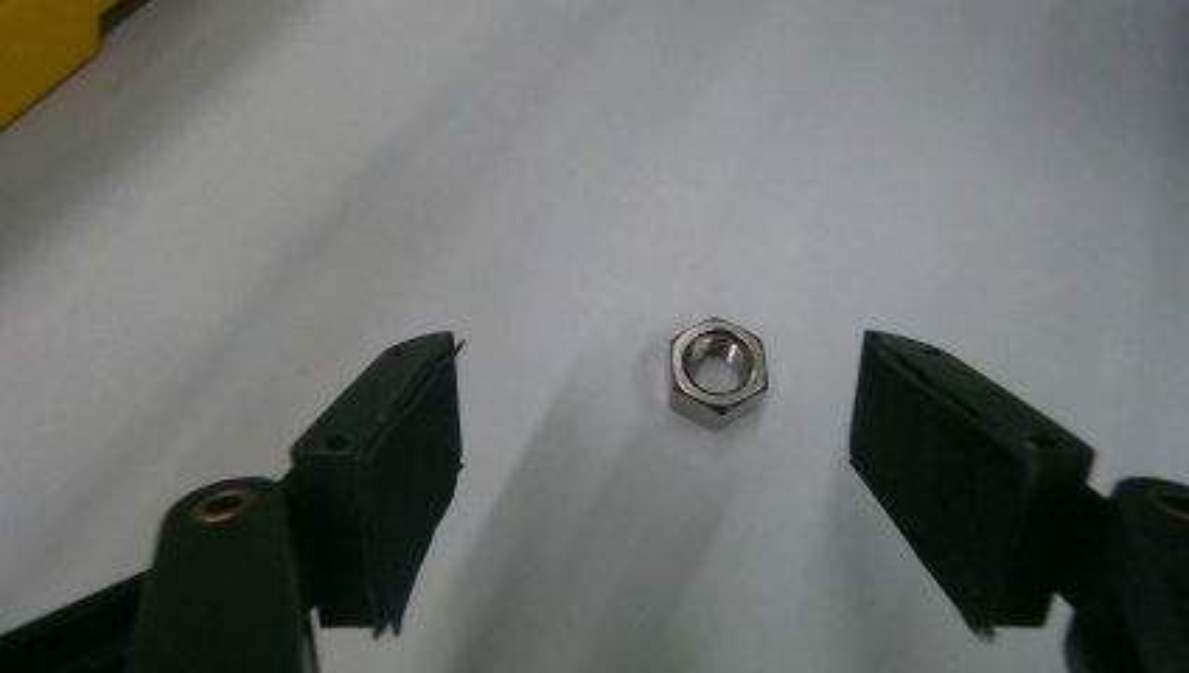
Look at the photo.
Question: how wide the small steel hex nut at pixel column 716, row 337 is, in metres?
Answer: About 0.020 m

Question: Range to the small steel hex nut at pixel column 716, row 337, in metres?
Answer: About 0.134 m

